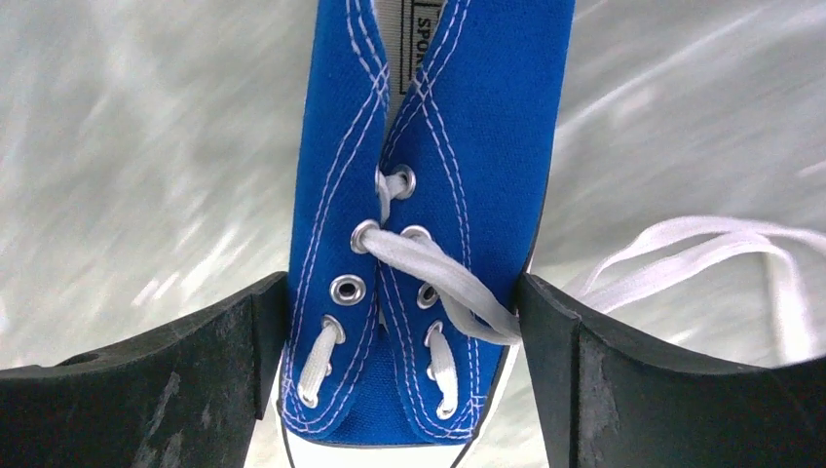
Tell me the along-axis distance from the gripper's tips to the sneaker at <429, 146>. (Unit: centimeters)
1.4 centimeters
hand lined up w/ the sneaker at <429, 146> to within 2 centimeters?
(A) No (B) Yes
A
